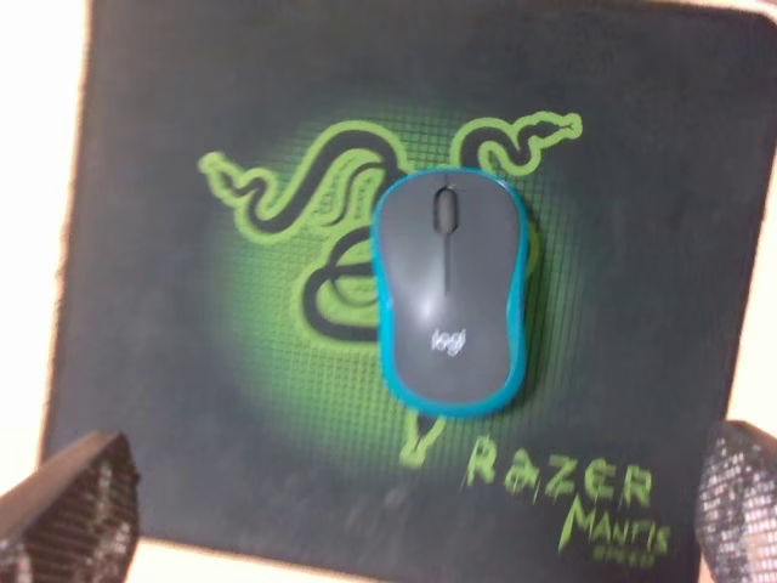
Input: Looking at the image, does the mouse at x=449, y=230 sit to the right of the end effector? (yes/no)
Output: yes
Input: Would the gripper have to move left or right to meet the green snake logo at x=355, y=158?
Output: To center on the green snake logo at x=355, y=158, the arm must translate left.
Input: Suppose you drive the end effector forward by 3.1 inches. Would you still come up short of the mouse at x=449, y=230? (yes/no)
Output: yes
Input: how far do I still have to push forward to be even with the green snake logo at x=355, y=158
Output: The axial distance from the jaws to the green snake logo at x=355, y=158 is 8.1 inches.
